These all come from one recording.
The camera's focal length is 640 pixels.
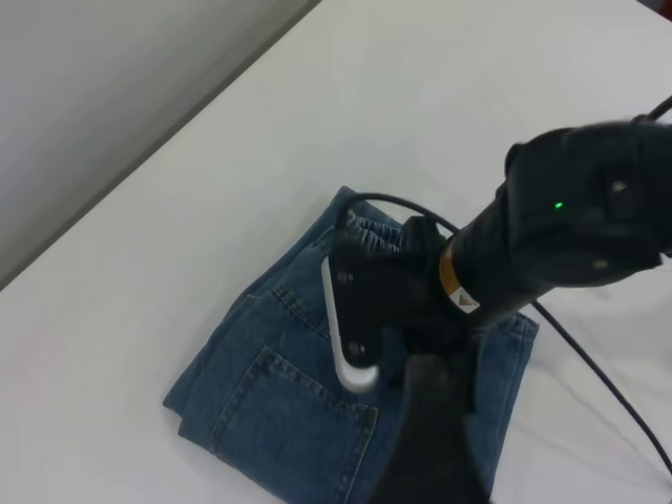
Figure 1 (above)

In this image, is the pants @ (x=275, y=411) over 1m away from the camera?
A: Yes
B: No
B
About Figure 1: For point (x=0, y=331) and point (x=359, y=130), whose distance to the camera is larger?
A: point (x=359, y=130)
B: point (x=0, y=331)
A
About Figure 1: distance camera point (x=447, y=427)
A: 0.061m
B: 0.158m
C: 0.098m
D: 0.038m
C
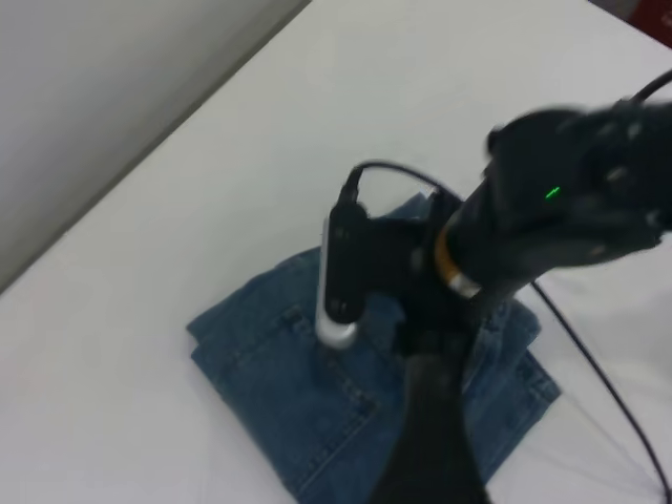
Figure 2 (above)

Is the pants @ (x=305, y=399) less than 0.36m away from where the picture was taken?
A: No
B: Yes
A
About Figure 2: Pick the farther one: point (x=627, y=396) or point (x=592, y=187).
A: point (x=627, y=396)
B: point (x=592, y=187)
A
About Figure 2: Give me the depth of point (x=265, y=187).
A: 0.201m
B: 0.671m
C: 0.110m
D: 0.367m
B
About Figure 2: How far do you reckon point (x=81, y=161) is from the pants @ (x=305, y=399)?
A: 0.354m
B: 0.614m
A
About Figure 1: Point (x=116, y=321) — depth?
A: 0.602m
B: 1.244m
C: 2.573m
A
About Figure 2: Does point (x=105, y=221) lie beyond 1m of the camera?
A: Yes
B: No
B
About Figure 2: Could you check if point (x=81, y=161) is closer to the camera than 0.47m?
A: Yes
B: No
B
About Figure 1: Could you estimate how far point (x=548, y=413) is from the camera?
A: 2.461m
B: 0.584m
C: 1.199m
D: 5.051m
B
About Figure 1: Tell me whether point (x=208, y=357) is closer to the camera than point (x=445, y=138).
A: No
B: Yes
B
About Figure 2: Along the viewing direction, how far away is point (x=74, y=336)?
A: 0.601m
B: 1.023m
A
